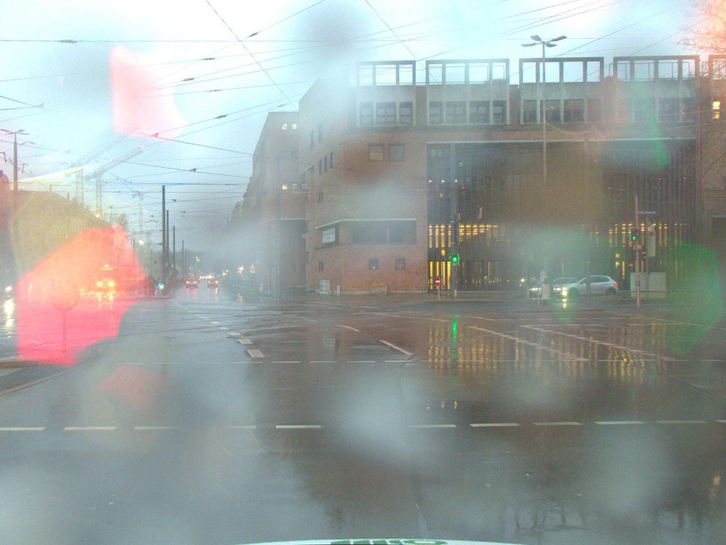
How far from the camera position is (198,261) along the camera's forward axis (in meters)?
56.8

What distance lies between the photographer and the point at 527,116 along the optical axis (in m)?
70.8

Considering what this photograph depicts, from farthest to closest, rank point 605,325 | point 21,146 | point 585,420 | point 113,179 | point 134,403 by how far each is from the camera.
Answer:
point 605,325, point 113,179, point 21,146, point 134,403, point 585,420

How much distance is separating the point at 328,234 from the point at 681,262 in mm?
32532

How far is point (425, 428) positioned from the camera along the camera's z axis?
299 inches

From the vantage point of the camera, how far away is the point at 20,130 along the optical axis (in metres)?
10.1

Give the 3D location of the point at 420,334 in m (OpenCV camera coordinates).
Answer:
(5.22, 5.33, 66.45)

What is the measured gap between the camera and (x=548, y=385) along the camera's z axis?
137 ft

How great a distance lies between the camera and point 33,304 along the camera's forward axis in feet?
33.6

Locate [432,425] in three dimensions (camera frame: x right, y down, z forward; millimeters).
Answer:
(719, 1519, 7649)

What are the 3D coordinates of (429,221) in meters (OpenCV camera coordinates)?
(6.04, -4.39, 66.60)

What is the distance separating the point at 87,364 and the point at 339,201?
181 feet

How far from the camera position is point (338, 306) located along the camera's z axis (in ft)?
218

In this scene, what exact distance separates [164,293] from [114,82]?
47.4 m

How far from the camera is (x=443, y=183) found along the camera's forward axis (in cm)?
6560

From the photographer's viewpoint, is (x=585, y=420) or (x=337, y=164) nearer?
(x=585, y=420)

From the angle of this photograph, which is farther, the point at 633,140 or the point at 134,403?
the point at 633,140

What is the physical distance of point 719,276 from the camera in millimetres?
65441

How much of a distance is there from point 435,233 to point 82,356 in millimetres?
54557

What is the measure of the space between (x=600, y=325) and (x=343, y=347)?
31.0 meters

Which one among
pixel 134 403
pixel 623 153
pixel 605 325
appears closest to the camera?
pixel 134 403

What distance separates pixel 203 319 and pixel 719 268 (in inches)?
1775

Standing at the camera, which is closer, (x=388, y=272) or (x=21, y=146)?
(x=21, y=146)
